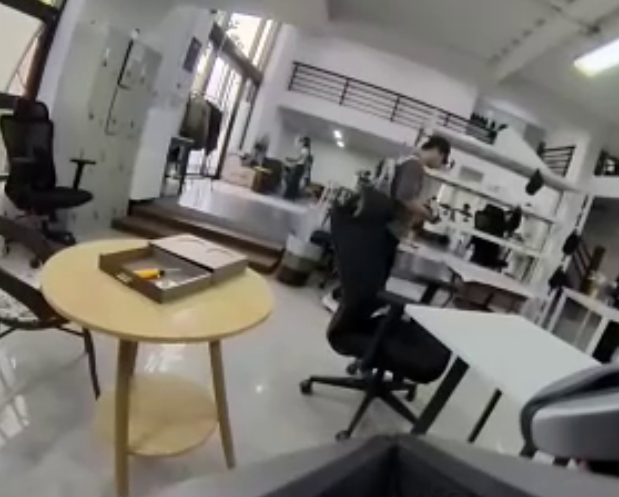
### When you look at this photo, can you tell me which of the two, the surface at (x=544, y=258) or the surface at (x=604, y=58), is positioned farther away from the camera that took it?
the surface at (x=544, y=258)

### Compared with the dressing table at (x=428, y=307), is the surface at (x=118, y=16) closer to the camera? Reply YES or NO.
There isn't a dressing table in this view.

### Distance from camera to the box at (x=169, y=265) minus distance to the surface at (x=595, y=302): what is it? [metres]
about -1.66 m

